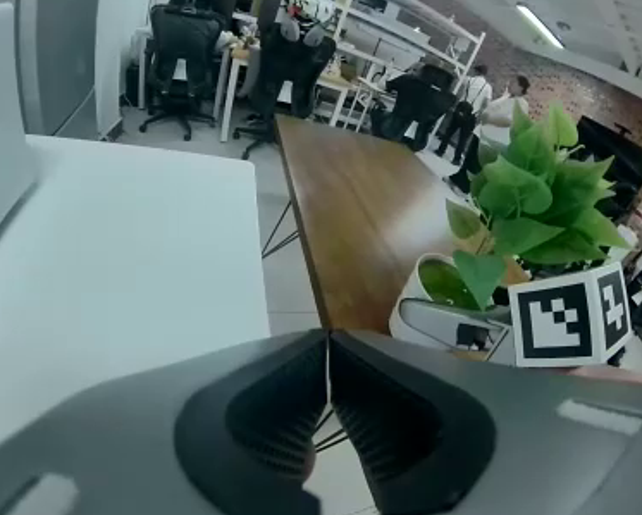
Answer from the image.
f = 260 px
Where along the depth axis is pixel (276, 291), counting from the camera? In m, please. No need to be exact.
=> 1.2 metres
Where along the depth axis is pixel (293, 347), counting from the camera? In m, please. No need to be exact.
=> 0.1 metres
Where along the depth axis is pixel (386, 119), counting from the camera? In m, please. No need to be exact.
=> 2.1 metres
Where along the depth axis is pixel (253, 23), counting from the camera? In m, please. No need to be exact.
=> 1.8 metres
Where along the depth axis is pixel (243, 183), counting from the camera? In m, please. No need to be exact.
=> 0.4 metres
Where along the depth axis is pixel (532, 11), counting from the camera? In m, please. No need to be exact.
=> 1.8 metres
